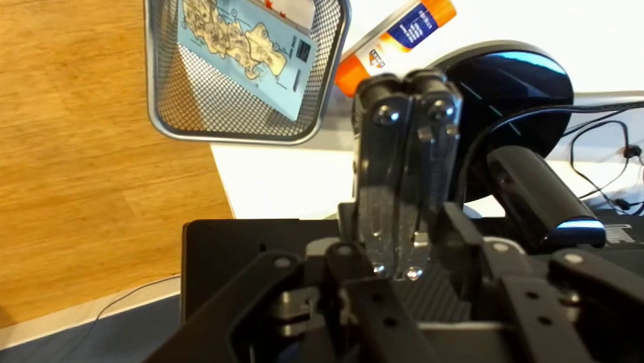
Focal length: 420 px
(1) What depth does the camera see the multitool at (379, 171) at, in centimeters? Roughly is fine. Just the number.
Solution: 15
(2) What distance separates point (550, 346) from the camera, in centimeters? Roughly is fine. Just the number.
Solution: 8
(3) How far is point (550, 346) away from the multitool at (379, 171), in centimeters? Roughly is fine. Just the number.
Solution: 8
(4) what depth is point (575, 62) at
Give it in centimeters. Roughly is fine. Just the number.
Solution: 40
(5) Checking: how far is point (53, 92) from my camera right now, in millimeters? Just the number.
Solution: 1071
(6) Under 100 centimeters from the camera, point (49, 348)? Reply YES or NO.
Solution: NO
